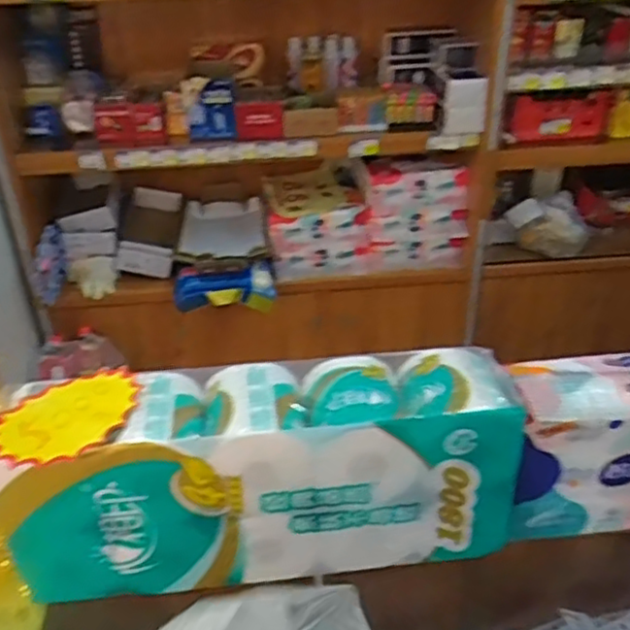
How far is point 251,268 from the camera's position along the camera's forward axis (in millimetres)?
1762

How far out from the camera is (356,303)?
76.88 inches

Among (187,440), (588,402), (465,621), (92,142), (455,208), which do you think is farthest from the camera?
(455,208)

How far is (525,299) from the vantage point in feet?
6.70

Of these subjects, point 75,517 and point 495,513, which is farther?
point 495,513

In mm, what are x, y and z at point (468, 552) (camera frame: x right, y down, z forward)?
(170, 264, 739)

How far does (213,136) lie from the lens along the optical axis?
1.63m

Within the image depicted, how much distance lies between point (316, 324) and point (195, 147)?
63.9 cm

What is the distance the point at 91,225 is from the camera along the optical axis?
1.76 m

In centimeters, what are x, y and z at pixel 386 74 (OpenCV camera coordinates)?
(19.3, -64.8, 181.5)

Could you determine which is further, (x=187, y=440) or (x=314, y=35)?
(x=314, y=35)

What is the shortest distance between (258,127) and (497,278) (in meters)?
0.82

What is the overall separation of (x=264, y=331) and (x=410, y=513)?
129.4 centimetres

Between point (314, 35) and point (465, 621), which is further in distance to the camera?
point (314, 35)

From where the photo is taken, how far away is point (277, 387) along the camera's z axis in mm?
666

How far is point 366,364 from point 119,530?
11.67 inches

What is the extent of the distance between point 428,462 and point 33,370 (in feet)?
4.23

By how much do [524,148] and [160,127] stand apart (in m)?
0.94

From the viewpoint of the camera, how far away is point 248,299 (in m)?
1.70

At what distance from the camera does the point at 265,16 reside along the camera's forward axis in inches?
69.26

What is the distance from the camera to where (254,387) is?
2.177 ft

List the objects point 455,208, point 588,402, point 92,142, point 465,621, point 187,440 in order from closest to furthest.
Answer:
point 187,440 < point 588,402 < point 465,621 < point 92,142 < point 455,208

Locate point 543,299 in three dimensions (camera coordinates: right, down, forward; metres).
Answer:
(0.697, -0.047, 2.059)
